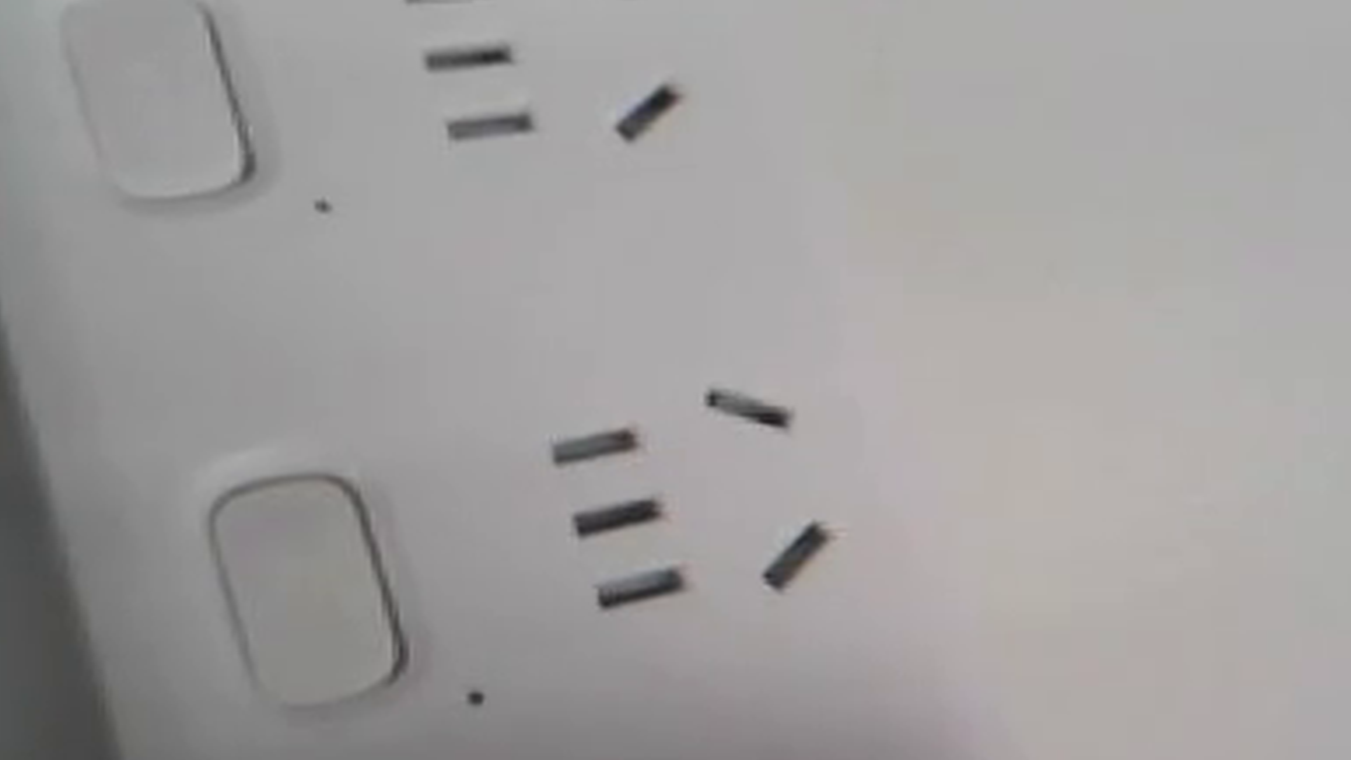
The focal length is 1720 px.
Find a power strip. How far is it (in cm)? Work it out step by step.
Location: (463, 450)
Edges: (117, 727), (885, 511)
Apparent size = √((885 - 117)² + (727 - 511)²) = 798 px
True size ≈ 6.6 cm
Distance from the camera = focal length · true size / apparent size = 1720 · 6.6 / 798 = 14.2 cm
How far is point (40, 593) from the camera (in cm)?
15.6
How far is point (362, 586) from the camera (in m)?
0.137
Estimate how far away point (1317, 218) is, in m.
0.222
